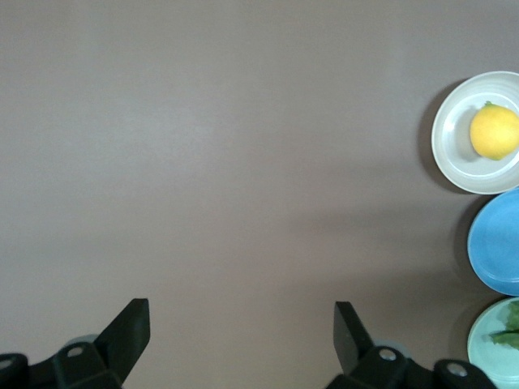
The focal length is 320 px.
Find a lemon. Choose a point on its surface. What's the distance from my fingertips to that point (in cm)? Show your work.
Where the fingertips would meet: at (242, 316), depth ≈ 16.4 cm
Lemon: at (493, 132), depth ≈ 47.7 cm
Forward = object depth − fingertip depth = 47.7 − 16.4 = 31.3 cm
Right of the fingertips ≈ 36.4 cm
Down from the fingertips ≈ -16.2 cm
Straight-line distance = √(forward² + right² + down²) = √(31.3² + 36.4² + (-16.2)²) = 50.7 cm
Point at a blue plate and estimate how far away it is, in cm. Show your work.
Position in the image: (498, 243)
Edge pixels: (493, 198), (493, 289)
Apparent size = 289 − 198 = 91 px
Actual size ≈ 16.5 cm
Distance from the camera = focal length × actual size / apparent size = 320 × 16.5 / 91 = 58.0 cm
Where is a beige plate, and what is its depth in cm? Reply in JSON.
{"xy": [452, 153], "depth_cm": 52.9}
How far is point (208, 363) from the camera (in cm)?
60.8
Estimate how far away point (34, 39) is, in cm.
52.6
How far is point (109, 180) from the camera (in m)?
0.559
